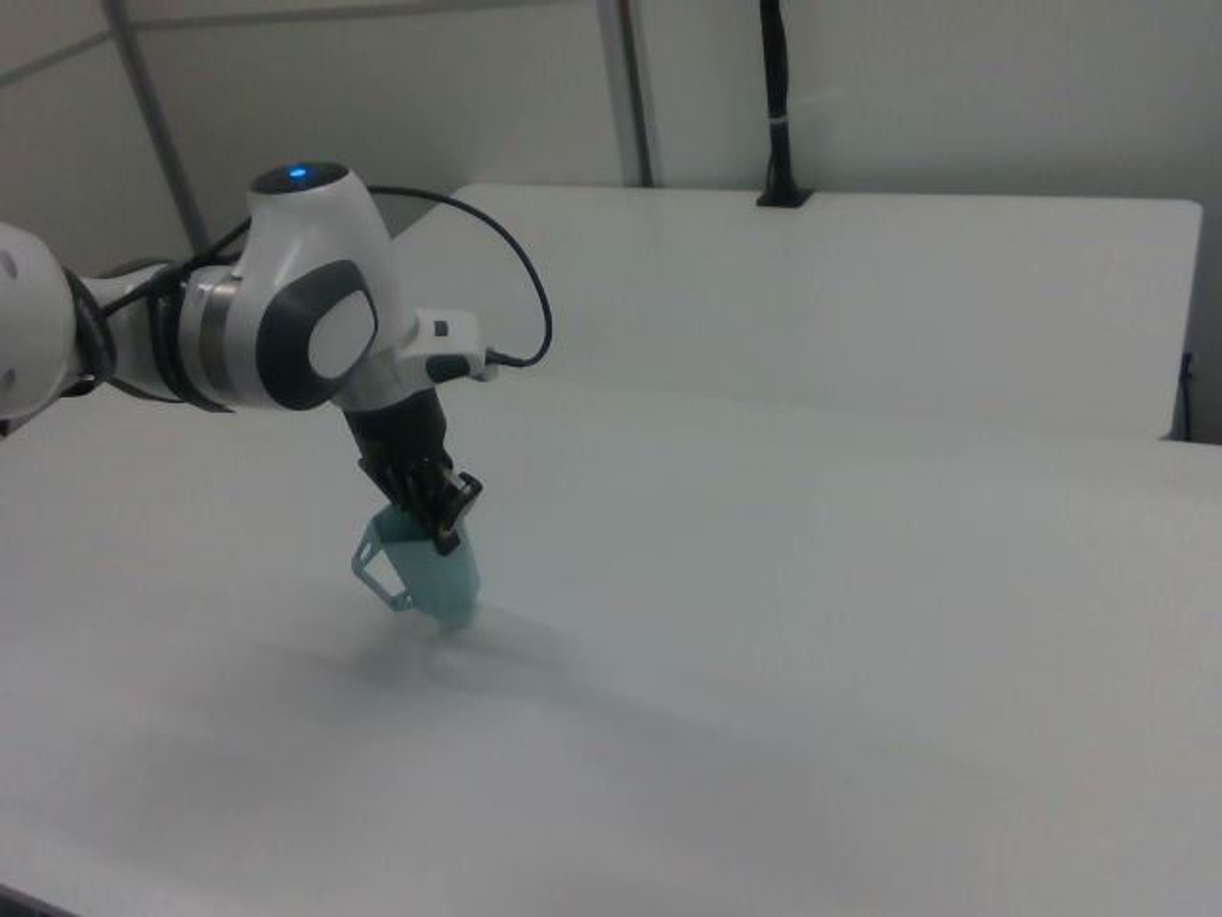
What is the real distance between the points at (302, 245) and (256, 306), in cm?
5.7
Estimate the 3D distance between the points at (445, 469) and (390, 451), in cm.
5.0
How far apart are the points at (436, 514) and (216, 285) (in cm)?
29.4
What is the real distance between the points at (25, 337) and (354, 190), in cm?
29.4
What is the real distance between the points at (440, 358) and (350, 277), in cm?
10.7
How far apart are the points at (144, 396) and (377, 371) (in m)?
0.16
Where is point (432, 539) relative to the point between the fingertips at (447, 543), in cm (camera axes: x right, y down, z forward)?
-1.2, -0.4, -1.3
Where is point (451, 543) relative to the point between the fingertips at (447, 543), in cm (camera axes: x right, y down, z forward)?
0.6, -0.1, -1.9
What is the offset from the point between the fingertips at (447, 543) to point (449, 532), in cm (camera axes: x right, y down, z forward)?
0.5, -1.2, -2.5
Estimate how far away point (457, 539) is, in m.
1.01
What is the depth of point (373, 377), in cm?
85.9
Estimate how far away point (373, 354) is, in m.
0.85
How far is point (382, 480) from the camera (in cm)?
99.7
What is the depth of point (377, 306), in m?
0.83
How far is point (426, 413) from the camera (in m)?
0.91
